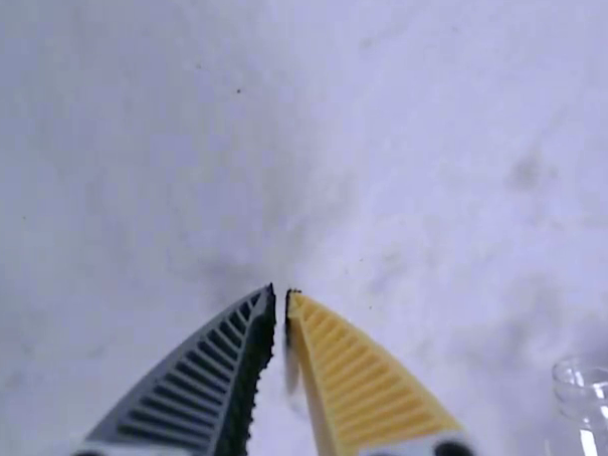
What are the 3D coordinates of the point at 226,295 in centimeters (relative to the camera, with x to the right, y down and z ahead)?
(-2.3, 2.0, 13.4)

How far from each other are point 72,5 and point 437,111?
0.348 feet

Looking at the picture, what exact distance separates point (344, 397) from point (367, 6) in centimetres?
10.7

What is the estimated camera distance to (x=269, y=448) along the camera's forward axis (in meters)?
0.139

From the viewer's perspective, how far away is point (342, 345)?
110 millimetres

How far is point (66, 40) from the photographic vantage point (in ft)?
0.409

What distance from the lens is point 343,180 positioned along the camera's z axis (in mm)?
135

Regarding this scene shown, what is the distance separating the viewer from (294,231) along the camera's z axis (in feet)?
0.441

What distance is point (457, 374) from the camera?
0.143 meters

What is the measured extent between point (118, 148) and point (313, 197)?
0.056m

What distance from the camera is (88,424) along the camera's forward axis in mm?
133

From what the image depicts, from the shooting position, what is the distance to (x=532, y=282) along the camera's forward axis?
0.143 meters

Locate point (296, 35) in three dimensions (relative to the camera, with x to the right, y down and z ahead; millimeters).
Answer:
(-2, -55, 130)

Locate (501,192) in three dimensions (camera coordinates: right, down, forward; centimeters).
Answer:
(6.1, -1.1, 14.0)

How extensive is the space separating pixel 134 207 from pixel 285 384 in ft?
0.224

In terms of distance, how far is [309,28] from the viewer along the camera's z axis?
131 mm

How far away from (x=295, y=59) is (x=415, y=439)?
0.102m

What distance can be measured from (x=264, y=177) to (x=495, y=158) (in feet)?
0.233
